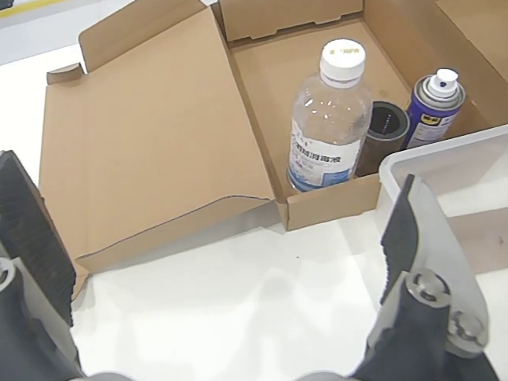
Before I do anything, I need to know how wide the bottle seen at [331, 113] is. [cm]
5.8 centimetres.
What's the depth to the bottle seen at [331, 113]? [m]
0.284 metres.
